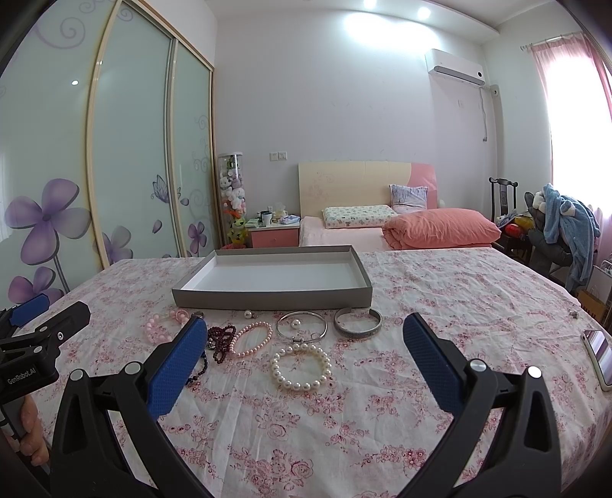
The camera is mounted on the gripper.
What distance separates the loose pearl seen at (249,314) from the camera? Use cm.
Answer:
Roughly 33.6 centimeters.
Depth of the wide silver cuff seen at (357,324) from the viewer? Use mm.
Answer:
Somewhere near 312 millimeters.
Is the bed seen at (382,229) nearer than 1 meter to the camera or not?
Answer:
no
